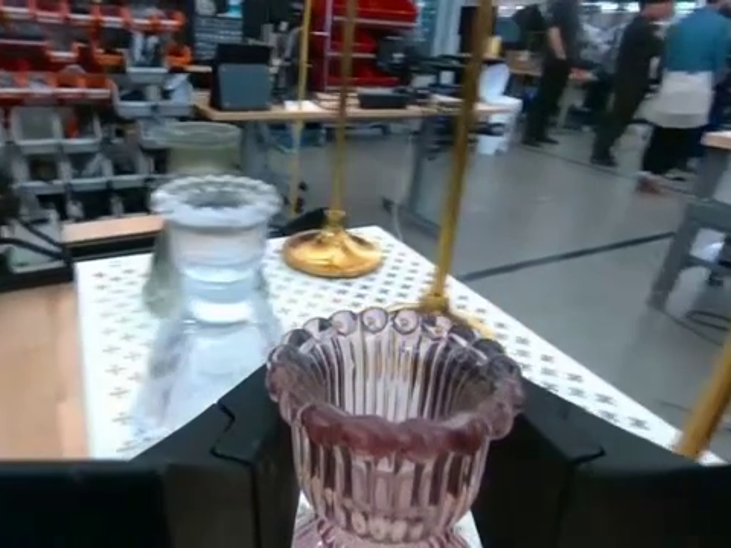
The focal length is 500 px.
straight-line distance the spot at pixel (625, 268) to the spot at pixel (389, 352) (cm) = 314
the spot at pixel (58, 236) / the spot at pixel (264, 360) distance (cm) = 53
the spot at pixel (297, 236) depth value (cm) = 33
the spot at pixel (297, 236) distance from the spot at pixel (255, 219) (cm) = 19
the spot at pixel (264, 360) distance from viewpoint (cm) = 17
